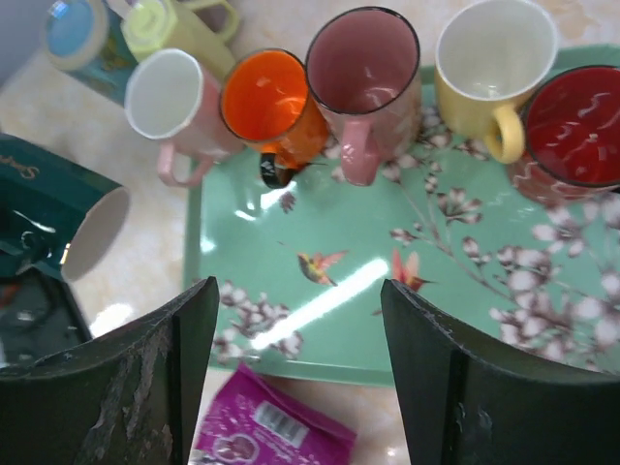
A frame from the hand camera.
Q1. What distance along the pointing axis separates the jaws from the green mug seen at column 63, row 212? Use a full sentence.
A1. The gripper's remaining advance to be level with the green mug seen at column 63, row 212 is 9.2 centimeters.

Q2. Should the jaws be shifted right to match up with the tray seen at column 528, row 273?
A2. yep

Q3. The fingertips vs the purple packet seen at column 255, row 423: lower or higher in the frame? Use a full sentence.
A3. The fingertips are higher in the frame.

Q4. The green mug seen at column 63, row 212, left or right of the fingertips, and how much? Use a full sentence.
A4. The sideways correction needed to align the end effector with the green mug seen at column 63, row 212 is 15.9 centimeters to the left.

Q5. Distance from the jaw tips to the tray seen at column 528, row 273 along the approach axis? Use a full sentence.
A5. Moving straight along its axis, the tool tip reaches the level of the tray seen at column 528, row 273 after 10.9 centimeters.

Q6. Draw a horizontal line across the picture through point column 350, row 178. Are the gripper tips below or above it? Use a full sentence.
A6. In the picture, the gripper tips are below point column 350, row 178.

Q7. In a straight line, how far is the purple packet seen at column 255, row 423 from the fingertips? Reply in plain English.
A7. Straight-line range from the fingertips to the purple packet seen at column 255, row 423: 23.6 centimeters.

